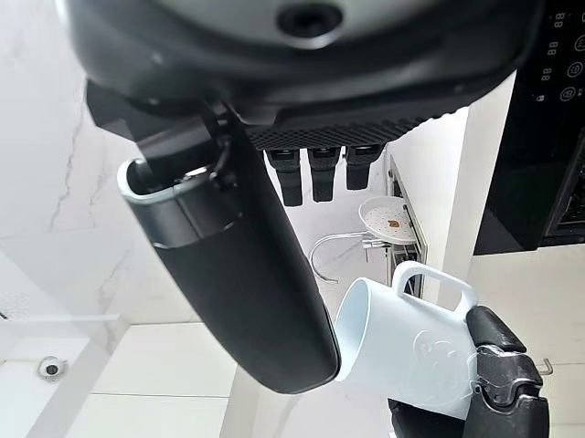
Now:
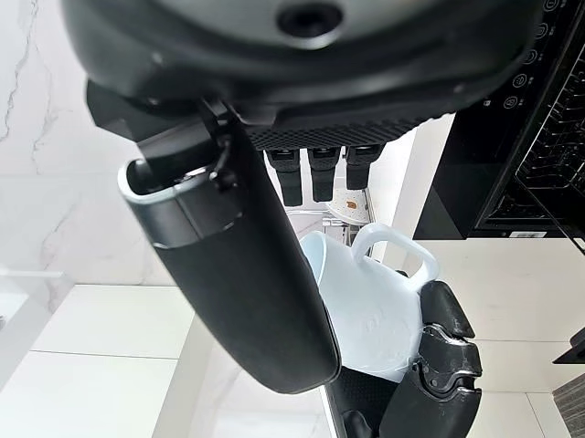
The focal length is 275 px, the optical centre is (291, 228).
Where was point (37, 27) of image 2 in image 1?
hidden
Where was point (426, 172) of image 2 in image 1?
[479, 181]
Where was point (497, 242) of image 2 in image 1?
[574, 250]
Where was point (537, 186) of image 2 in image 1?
out of view
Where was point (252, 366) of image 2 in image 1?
on the gripper
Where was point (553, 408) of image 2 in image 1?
out of view
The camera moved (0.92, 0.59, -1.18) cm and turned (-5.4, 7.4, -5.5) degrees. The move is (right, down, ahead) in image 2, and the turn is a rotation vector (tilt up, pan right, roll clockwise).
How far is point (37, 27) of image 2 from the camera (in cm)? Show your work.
Same point in image 1: hidden, so can't triangulate
Depth by eye ≈ 69.3 cm
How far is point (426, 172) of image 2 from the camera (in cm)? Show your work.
Same point in image 1: (479, 181)
Lens distortion: small
Corrected for the turn = (479, 181) rotated by (5.4, -7.4, 5.5) degrees = (438, 174)
Parallax in x = 438 − 426 = 12 px
Pixels from centre = 438 − 291 = 147 px
Depth = (focal length × move right − pixels from centre × move ahead) ÷ parallax = (275 × 0.92 − 147 × (-1.18)) ÷ 12 = (253 − (-173.46)) ÷ 12 = 426.46 ÷ 12 = 35.5 cm
